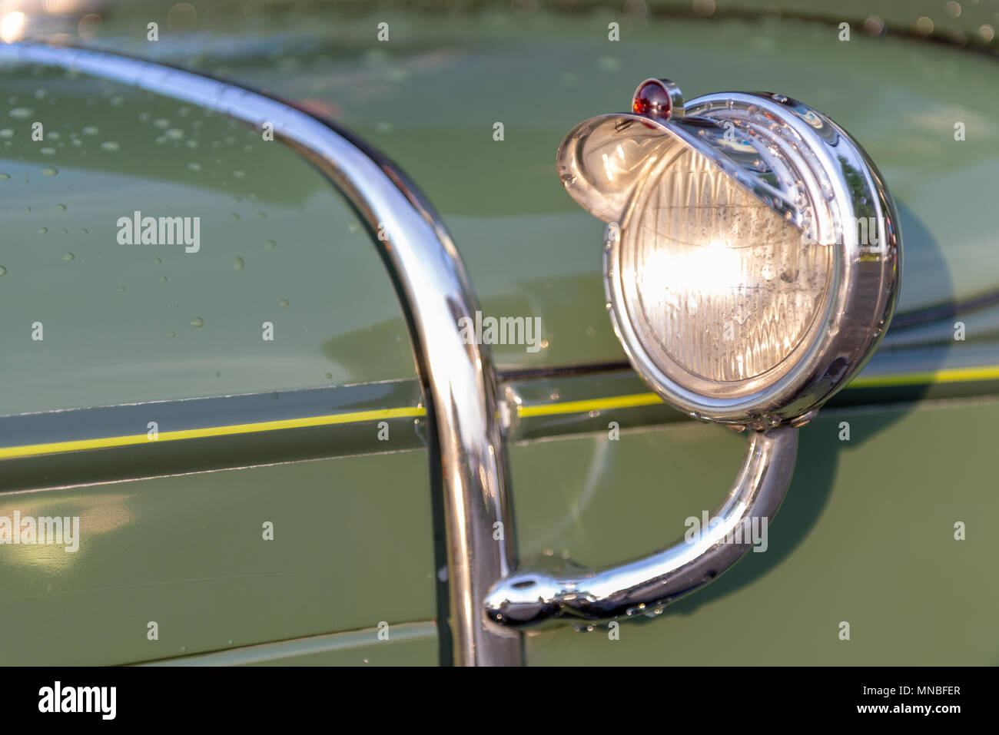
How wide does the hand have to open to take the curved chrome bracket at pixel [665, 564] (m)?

The curved chrome bracket at pixel [665, 564] is approximately 0.019 m in width.

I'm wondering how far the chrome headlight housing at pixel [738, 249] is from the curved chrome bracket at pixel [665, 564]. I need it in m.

In the real scene, the curved chrome bracket at pixel [665, 564] and the chrome headlight housing at pixel [738, 249] are separated by 0.120 m, point to point.

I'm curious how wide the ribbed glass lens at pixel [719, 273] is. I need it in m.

The ribbed glass lens at pixel [719, 273] has a width of 0.079 m.

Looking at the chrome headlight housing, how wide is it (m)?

The width across the chrome headlight housing works out to 0.126 m.

